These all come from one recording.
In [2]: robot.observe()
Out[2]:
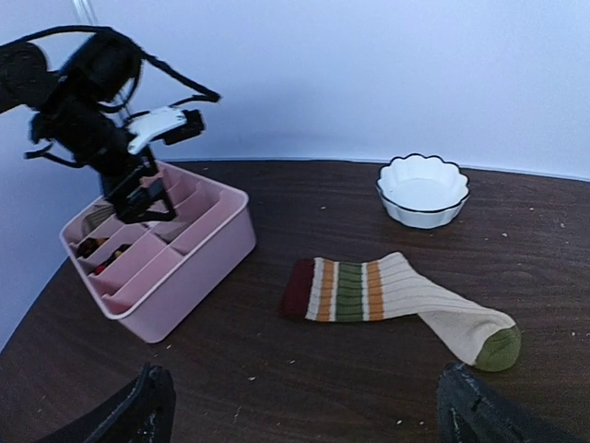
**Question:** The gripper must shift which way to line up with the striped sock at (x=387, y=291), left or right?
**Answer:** For the striped sock at (x=387, y=291), it's right.

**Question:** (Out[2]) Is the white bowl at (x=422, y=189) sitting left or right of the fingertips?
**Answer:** Right for the white bowl at (x=422, y=189).

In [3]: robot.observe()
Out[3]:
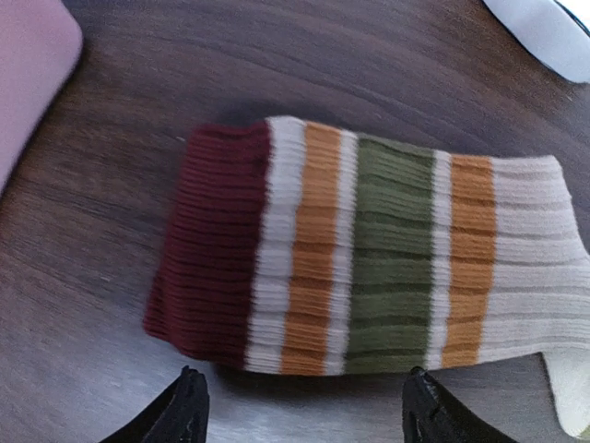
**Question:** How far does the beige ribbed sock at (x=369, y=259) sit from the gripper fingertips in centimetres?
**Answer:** Approximately 4.8 centimeters.

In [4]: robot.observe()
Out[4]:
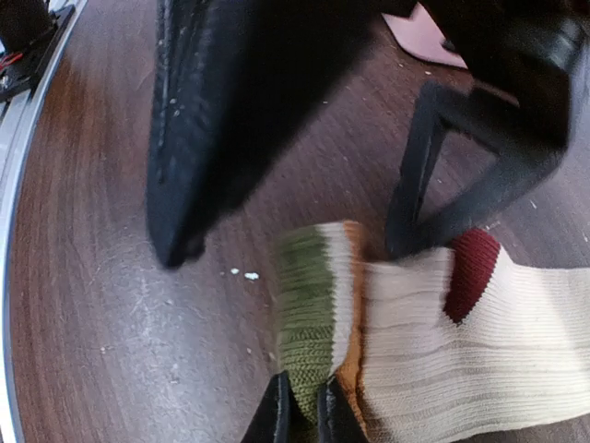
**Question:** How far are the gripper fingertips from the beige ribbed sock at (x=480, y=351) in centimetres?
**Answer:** Something like 7.3 centimeters.

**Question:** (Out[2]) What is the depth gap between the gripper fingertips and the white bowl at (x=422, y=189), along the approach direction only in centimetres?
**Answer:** The white bowl at (x=422, y=189): 38.2 centimeters.

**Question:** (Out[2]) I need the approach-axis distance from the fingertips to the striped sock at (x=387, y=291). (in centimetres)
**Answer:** Roughly 22.2 centimeters ahead of the tips.

